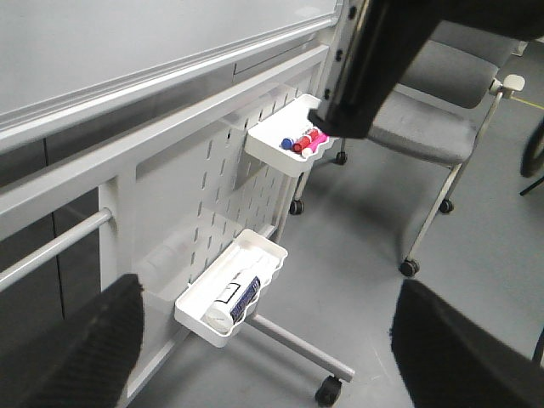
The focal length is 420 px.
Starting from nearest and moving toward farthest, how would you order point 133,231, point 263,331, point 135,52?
1. point 135,52
2. point 133,231
3. point 263,331

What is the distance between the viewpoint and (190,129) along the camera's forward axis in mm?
385

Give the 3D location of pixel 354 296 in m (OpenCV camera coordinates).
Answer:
(0.268, 0.355, 1.367)

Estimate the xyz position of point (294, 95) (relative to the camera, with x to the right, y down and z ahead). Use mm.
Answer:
(36, -146, 671)

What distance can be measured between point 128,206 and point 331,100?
0.235 metres

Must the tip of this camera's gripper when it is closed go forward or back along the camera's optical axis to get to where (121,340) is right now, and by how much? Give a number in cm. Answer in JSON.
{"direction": "back", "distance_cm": 2.0}

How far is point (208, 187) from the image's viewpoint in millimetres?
509

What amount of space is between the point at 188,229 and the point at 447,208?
66.49 inches

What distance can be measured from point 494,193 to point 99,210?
227.7 centimetres

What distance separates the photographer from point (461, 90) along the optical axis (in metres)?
1.655

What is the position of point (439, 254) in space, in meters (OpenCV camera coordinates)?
(0.661, 0.267, 1.665)

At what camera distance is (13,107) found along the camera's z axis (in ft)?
0.726

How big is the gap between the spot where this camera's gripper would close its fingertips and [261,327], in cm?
100.2

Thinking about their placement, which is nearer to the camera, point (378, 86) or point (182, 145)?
point (378, 86)

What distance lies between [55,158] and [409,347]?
0.252 m

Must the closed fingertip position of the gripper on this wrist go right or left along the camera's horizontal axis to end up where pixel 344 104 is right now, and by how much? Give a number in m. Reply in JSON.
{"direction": "right", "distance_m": 0.028}

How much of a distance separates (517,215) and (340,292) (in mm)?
1214

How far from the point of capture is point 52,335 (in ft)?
0.265

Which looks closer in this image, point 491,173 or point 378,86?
point 378,86

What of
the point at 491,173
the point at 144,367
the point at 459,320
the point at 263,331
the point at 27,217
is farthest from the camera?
the point at 491,173

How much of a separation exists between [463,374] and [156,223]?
1.246 ft

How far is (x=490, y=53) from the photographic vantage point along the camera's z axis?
157.3cm

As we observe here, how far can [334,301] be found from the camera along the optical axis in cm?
133.0

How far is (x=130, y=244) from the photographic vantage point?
0.374m

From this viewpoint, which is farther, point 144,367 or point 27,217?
point 144,367

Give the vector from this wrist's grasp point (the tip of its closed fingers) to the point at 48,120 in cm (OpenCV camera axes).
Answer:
(-12.6, -7.1, 12.2)

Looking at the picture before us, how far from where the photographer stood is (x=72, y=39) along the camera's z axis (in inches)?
9.34
